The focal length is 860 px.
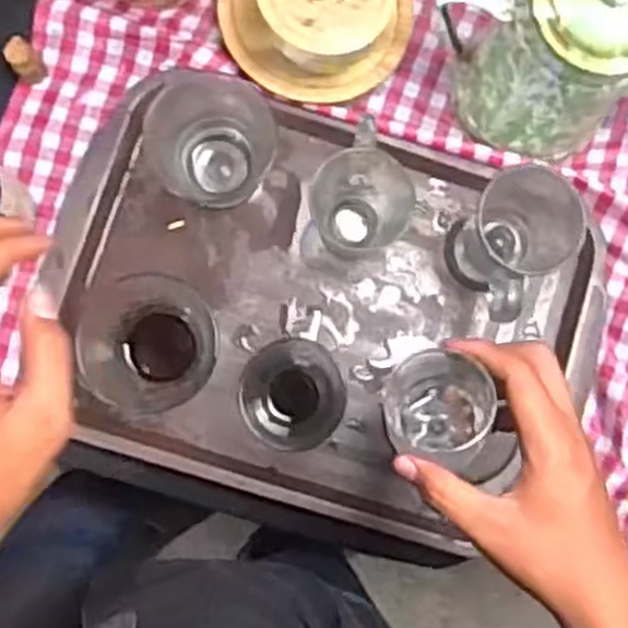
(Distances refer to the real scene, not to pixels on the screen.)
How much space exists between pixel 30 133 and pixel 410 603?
38.82 inches

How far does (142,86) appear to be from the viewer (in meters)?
0.707

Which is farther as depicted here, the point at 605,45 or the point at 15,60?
the point at 15,60

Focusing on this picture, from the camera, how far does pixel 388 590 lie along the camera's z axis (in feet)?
4.571

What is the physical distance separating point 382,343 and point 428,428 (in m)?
0.230

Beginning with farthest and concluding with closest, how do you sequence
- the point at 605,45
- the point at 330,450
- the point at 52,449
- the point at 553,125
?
the point at 330,450 > the point at 553,125 > the point at 605,45 > the point at 52,449

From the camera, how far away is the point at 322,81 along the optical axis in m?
0.686

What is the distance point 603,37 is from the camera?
1.708 feet

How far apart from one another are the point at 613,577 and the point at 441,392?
5.20 inches

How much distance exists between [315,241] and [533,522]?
1.157 ft

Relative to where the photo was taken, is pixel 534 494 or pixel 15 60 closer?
pixel 534 494

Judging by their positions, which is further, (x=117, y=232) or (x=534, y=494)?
(x=117, y=232)

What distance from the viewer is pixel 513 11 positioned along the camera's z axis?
1.882ft

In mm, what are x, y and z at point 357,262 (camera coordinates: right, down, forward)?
(36, -42, 699)

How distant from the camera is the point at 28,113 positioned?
712 millimetres

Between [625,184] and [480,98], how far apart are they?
152 millimetres

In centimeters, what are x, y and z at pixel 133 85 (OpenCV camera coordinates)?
(-14.8, -18.9, 71.2)

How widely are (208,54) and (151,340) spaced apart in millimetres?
234

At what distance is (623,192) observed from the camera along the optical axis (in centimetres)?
70.5

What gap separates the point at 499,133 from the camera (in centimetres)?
68.2

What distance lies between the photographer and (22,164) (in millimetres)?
706

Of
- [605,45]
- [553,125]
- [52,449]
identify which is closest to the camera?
[52,449]

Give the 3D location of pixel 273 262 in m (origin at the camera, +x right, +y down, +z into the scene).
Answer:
(-0.032, -0.042, 0.703)
